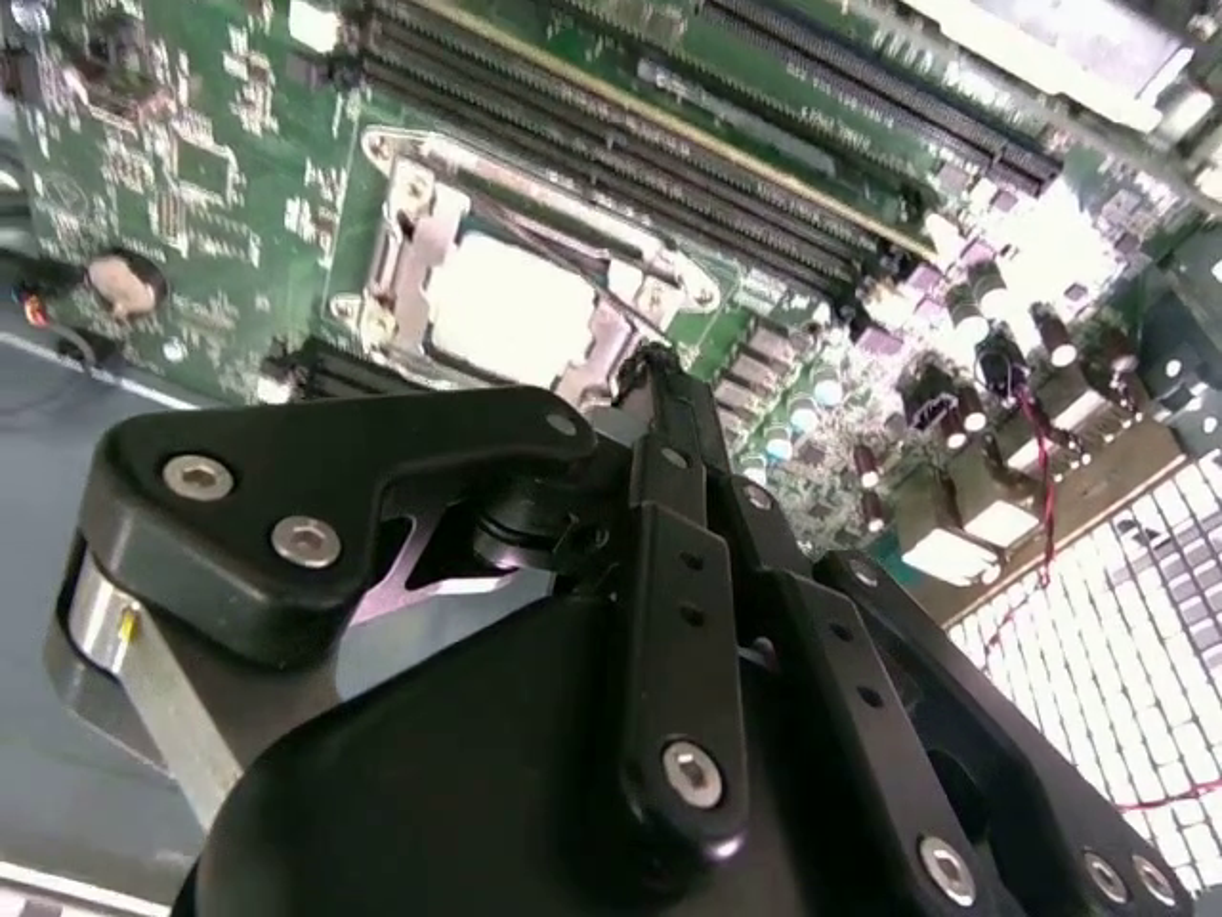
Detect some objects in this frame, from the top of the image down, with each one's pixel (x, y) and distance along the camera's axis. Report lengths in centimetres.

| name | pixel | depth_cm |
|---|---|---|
| black memory slot | [791, 35] | 15.6 |
| black memory slot | [459, 109] | 18.4 |
| black memory slot | [615, 125] | 18.2 |
| black memory slot | [715, 199] | 19.0 |
| green circuit board | [258, 203] | 21.3 |
| red wire | [33, 308] | 22.6 |
| white metal grid | [1117, 663] | 17.8 |

